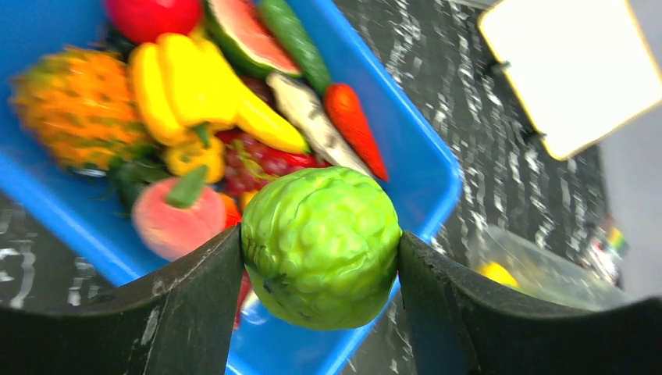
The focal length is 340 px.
Operator: Does the camera see the point at [186, 93] from a shorter distance than the point at [108, 44]?
Robot: yep
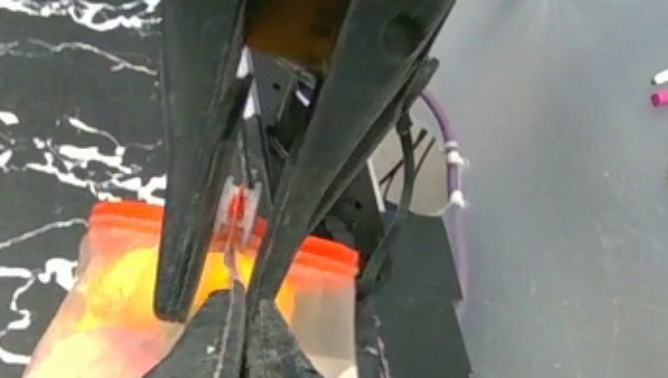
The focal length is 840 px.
Operator: Does the camera see the point at [298, 180] from a shorter distance than the point at [118, 151]?
Robot: yep
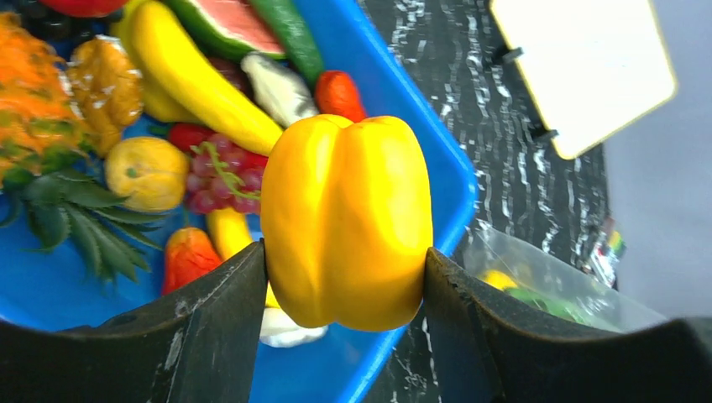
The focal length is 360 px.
Operator: Does the camera see the point at [111, 231] from a shorter distance than the point at [506, 191]?
Robot: yep
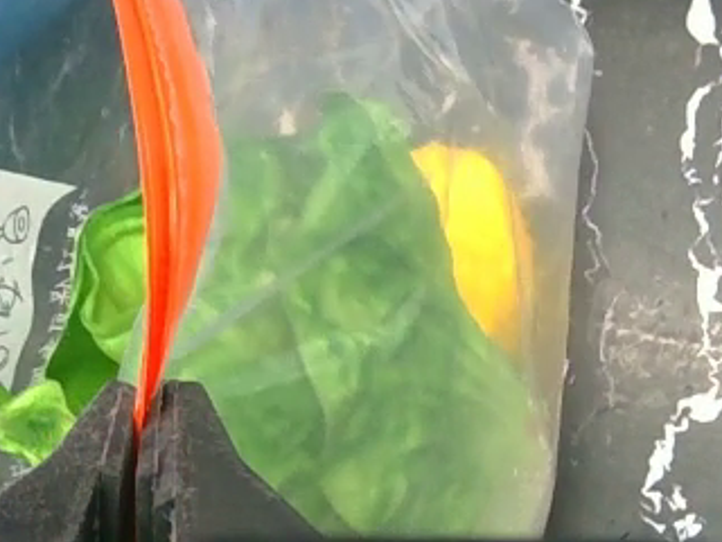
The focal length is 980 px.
Operator: Does the camera see the point at [551, 154] from a shorter distance than the point at [118, 132]?
Robot: yep
